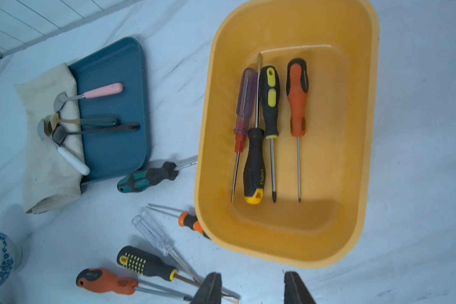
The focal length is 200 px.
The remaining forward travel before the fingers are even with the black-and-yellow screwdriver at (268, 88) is 7.5 in.
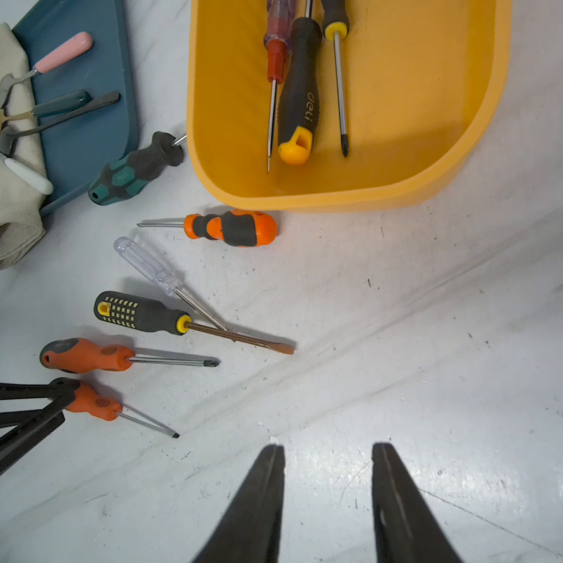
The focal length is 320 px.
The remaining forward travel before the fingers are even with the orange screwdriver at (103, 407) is 5.7 in.
